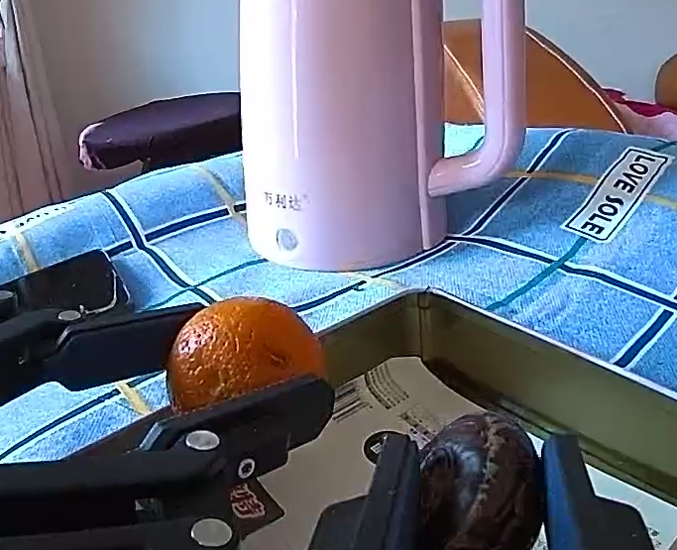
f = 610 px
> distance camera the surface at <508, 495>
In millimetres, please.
Close to 103 mm.
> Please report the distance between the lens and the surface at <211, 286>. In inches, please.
14.6 in or so.
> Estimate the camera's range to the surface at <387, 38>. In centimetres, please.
The camera is 32.9 cm from the surface at <387, 38>.
